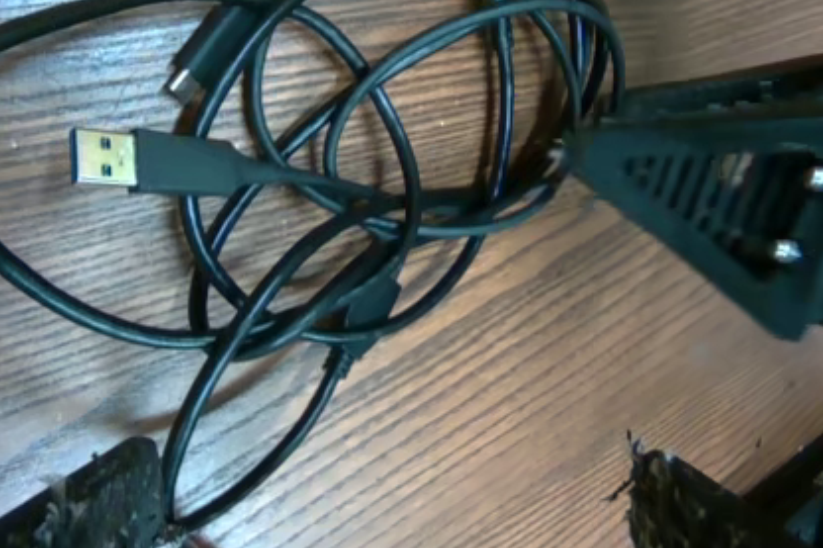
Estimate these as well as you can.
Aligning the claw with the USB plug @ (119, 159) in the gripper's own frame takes 2.5 inches left and 1.1 inches up.
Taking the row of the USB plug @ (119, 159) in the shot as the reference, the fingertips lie below it.
